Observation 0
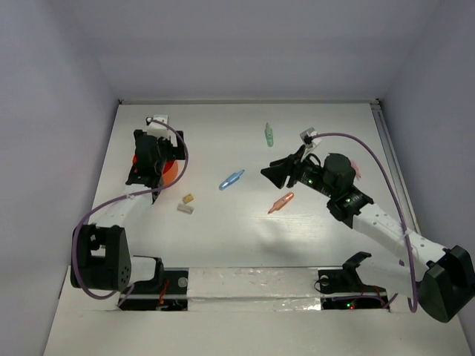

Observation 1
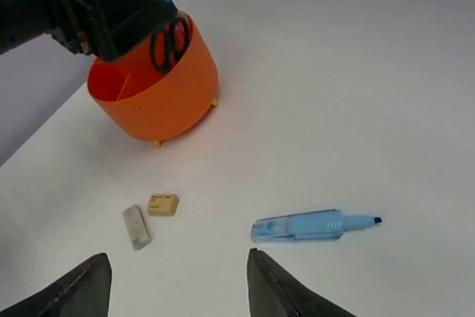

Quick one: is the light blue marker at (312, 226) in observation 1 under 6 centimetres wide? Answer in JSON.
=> {"answer": true}
